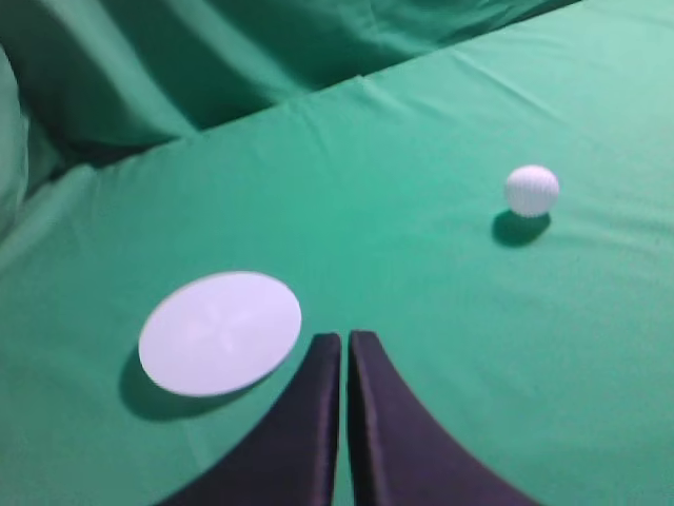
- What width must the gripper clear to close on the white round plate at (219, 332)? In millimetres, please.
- Approx. 117 millimetres.
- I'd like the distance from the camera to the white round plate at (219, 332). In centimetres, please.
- Approx. 38.3 centimetres.
